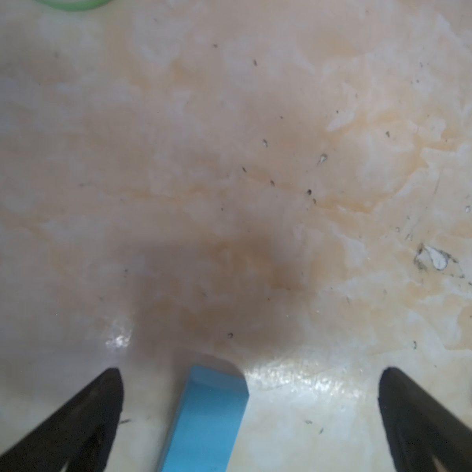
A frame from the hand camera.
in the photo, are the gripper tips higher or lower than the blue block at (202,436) higher
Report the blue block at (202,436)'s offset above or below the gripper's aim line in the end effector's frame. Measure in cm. 4.2 cm down
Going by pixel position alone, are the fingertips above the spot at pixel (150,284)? no
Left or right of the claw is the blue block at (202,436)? left
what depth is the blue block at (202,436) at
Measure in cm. around 11.9 cm
